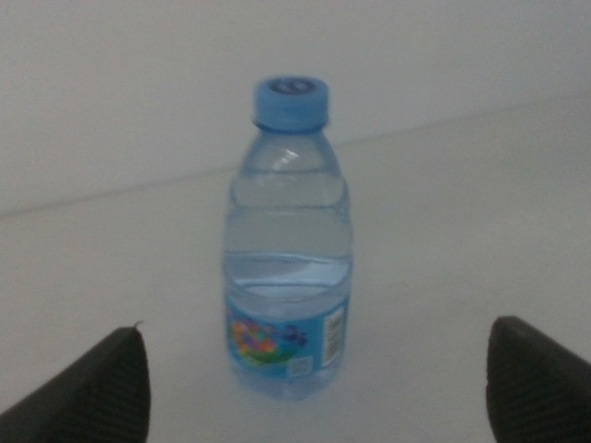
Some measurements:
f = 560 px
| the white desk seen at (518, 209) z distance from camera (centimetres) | 45.4 |
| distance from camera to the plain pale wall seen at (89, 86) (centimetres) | 43.7 |
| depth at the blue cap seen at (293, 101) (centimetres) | 21.0 |
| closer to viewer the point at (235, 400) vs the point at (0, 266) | point at (235, 400) |
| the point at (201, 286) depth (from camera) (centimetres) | 37.6 |
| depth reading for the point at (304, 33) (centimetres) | 49.0 |
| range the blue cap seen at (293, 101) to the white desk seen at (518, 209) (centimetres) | 30.7 |
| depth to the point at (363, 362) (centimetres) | 31.9 |
